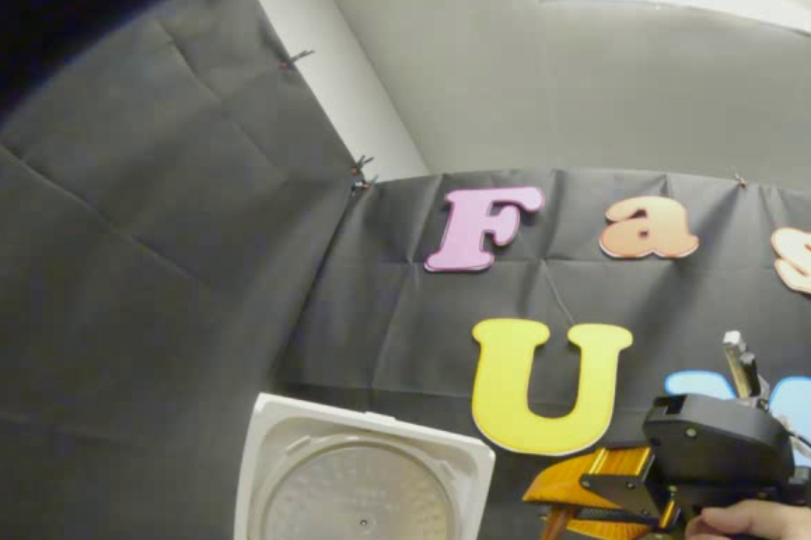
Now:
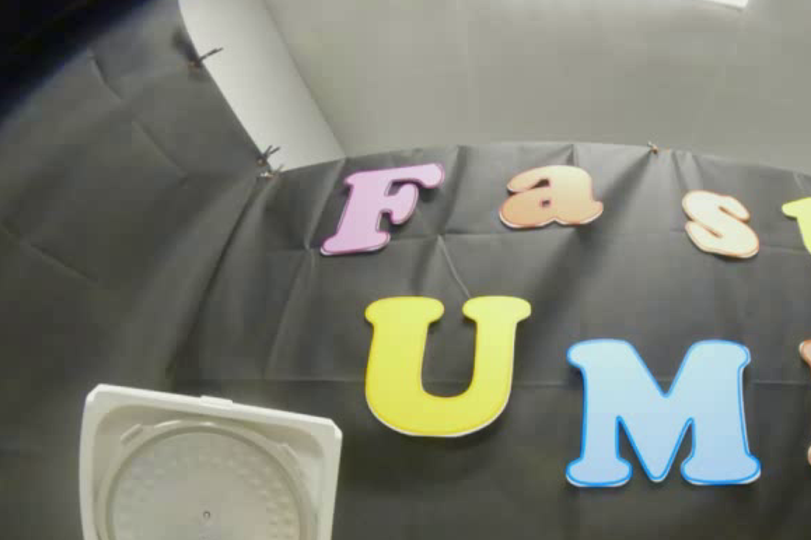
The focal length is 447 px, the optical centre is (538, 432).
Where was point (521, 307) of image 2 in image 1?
[623, 335]
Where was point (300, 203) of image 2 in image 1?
[400, 216]
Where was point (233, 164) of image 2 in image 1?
[330, 171]
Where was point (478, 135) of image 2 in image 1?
[568, 158]
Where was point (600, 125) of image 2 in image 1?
[680, 151]
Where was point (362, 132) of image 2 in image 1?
[447, 147]
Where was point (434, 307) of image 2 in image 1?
[540, 330]
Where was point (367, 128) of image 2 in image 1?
[453, 143]
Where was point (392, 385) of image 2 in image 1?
[499, 403]
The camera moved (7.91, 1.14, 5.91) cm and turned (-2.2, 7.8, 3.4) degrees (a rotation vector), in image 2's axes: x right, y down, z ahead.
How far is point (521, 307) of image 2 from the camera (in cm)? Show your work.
Match in image 1: (623, 335)
Lens distortion: too large to triangulate
Depth ~ 90.9 cm
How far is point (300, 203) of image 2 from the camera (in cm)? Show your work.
Match in image 1: (400, 216)
Lens distortion: too large to triangulate
Depth ~ 98.7 cm
